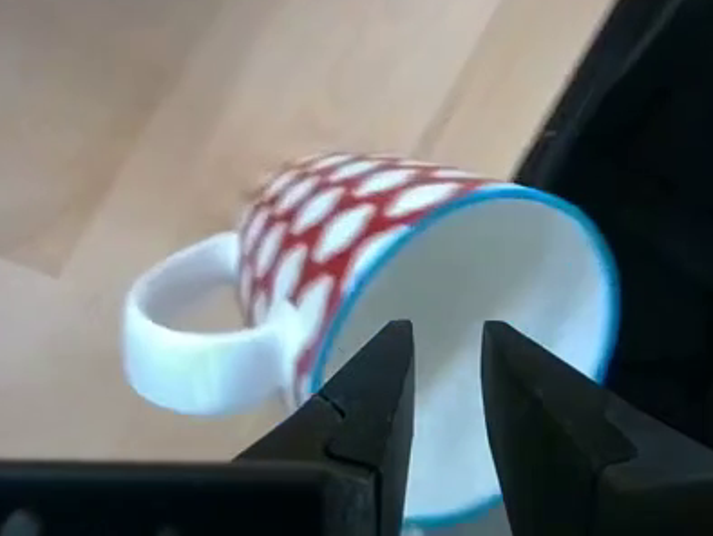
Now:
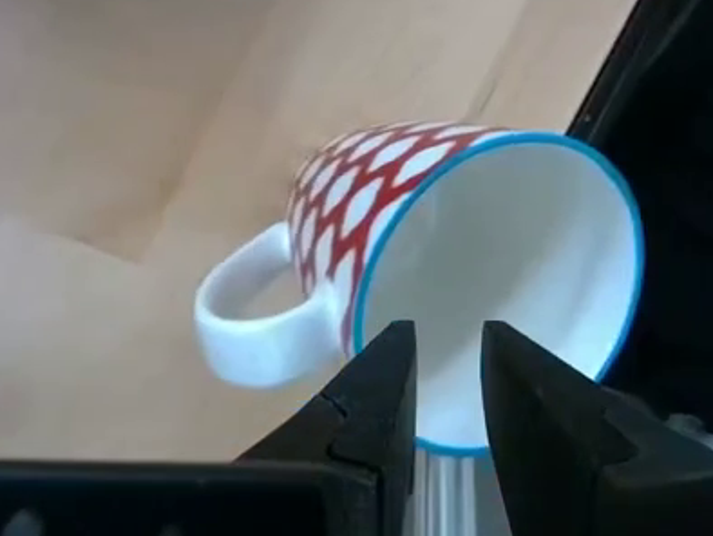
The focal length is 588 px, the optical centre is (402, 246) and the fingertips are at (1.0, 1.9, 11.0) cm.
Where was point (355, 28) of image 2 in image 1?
[312, 32]
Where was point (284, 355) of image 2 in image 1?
[225, 382]
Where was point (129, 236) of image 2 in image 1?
[45, 246]
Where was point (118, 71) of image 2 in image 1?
[36, 66]
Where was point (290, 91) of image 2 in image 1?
[237, 97]
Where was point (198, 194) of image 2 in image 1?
[128, 203]
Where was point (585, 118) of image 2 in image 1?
[550, 133]
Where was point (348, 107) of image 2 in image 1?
[302, 119]
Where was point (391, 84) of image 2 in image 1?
[348, 95]
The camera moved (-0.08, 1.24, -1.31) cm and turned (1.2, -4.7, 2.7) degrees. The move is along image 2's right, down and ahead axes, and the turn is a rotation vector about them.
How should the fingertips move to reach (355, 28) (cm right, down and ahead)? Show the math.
Same point in image 1: (312, 32)
Lens distortion: small
Corrected for the turn = (312, 32) rotated by (-1.2, 4.7, -2.7) degrees = (352, 51)
Parallax in y = 51 - 28 = 23 px
Pixels from centre = 51 - 246 = -195 px
Depth = (focal length * move down - pixels from centre * move ahead) / parallax = (588 * 1.24 - (-195) * (-1.31)) / 23 = (729.12 - 255.45) / 23 = 473.67 / 23 = 20.6 cm
Right of the camera = (x - centre x) * depth / focal length = (355 - 402) * 20.6 / 588 = -1.6 cm
Down from the camera = (y - centre y) * depth / focal length = (28 - 246) * 20.6 / 588 = -7.6 cm
From the fingertips = (right, down, depth) - fingertips = (-1.6, -7.6, 20.6) - (1.0, 1.9, 11.0) = (-2.6, -9.5, 9.6) cm
Between the fingers? no
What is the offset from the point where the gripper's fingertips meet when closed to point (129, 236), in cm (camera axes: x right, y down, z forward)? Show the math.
Same point in image 1: (45, 246)
Lens distortion: small
Corrected for the turn = (45, 246) rotated by (-1.2, 4.7, -2.7) degrees = (109, 273)
Parallax in y = 273 - 236 = 37 px
Pixels from centre = 273 - 246 = 27 px
Depth = (focal length * move down - pixels from centre * move ahead) / parallax = (588 * 1.24 - 27 * (-1.31)) / 37 = (729.12 - (-35.37)) / 37 = 764.49 / 37 = 20.7 cm
Right of the camera = (x - centre x) * depth / focal length = (129 - 402) * 20.7 / 588 = -9.6 cm
Down from the camera = (y - centre y) * depth / focal length = (236 - 246) * 20.7 / 588 = -0.4 cm
From the fingertips = (right, down, depth) - fingertips = (-9.6, -0.4, 20.7) - (1.0, 1.9, 11.0) = (-10.6, -2.3, 9.7) cm
Between the fingers? no
